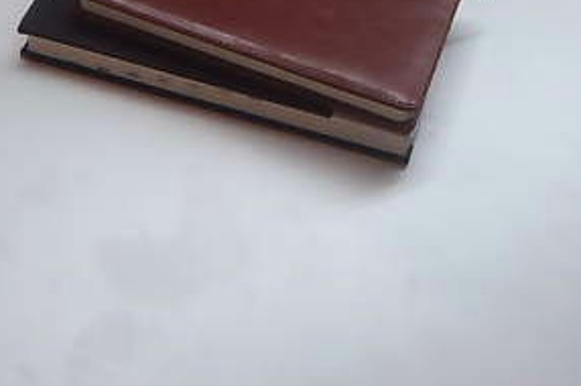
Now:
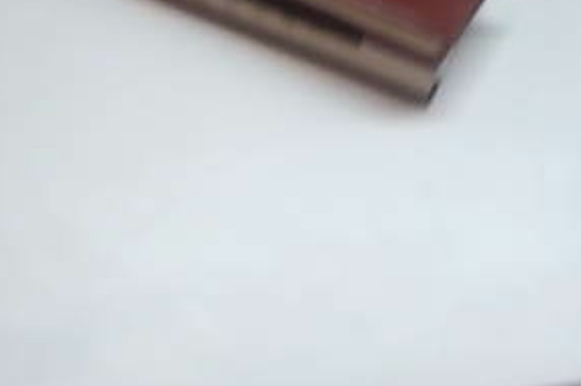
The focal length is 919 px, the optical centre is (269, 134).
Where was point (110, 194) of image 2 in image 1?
[103, 371]
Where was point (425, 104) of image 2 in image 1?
[406, 161]
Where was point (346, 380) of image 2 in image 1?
out of view
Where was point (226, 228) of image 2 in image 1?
[222, 385]
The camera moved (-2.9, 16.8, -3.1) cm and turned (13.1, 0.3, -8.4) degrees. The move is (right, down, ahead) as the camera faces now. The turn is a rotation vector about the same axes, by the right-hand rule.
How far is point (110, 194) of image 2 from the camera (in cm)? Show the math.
Match in image 1: (103, 371)
Lens distortion: small
Without the rotation = (103, 371) rotated by (-13.1, -0.3, 8.4) degrees = (31, 582)
Parallax in y = 582 − 194 = 388 px
Pixels from centre = 582 − 134 = 448 px
Depth = (focal length × move down − pixels from centre × move ahead) / parallax = (919 × 16.8 − 448 × (-3.1)) / 388 = (15439.2 − (-1388.8)) / 388 = 16828 / 388 = 43.4 cm
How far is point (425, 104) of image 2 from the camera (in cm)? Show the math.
Match in image 1: (406, 161)
Lens distortion: small
Without the rotation = (406, 161) rotated by (-13.1, -0.3, 8.4) degrees = (385, 396)
Parallax in y = 396 − 104 = 292 px
Pixels from centre = 396 − 134 = 262 px
Depth = (focal length × move down − pixels from centre × move ahead) / parallax = (919 × 16.8 − 262 × (-3.1)) / 292 = (15439.2 − (-812.2)) / 292 = 16251.4 / 292 = 55.7 cm
